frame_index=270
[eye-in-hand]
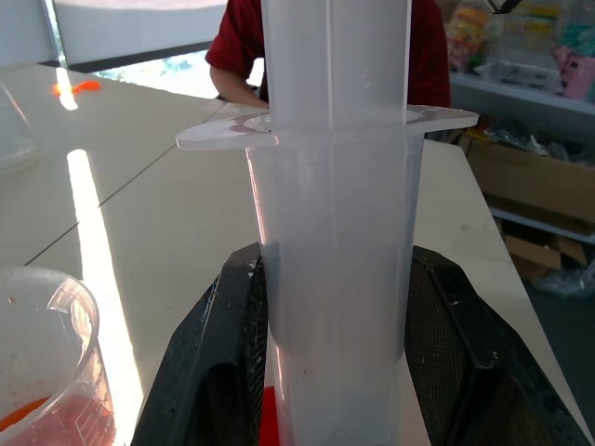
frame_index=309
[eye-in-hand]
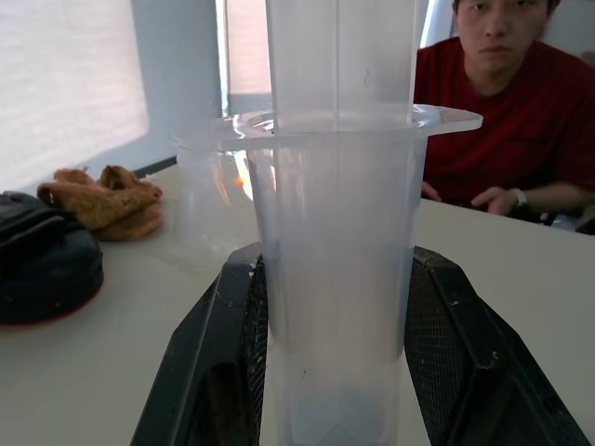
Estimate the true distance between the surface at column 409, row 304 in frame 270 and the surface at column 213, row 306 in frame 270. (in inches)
The segment joining the surface at column 409, row 304 in frame 270 and the surface at column 213, row 306 in frame 270 has a length of 1.7 in.

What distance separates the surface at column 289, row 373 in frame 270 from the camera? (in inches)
The depth of the surface at column 289, row 373 in frame 270 is 3.6 in.

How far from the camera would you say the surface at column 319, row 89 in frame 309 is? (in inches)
The photo places the surface at column 319, row 89 in frame 309 at a depth of 2.7 in.

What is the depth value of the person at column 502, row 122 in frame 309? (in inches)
Measured from the camera, the person at column 502, row 122 in frame 309 is 34.7 in away.

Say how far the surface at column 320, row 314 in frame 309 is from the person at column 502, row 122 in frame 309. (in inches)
Straight-line distance, the surface at column 320, row 314 in frame 309 to the person at column 502, row 122 in frame 309: 38.4 in.

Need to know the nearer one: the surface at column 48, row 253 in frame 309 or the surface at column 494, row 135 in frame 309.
Between the surface at column 48, row 253 in frame 309 and the surface at column 494, row 135 in frame 309, the one closer to the camera is the surface at column 48, row 253 in frame 309.

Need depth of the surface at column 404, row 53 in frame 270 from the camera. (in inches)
By my estimate, the surface at column 404, row 53 in frame 270 is 2.6 in from the camera.

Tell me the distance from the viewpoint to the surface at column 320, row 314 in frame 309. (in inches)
The distance from the camera to the surface at column 320, row 314 in frame 309 comes out to 3.3 in.

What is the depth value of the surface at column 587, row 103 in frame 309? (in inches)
The surface at column 587, row 103 in frame 309 appears at a camera distance of 32.0 in.

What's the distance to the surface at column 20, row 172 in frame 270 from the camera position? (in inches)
The photo places the surface at column 20, row 172 in frame 270 at a depth of 15.3 in.

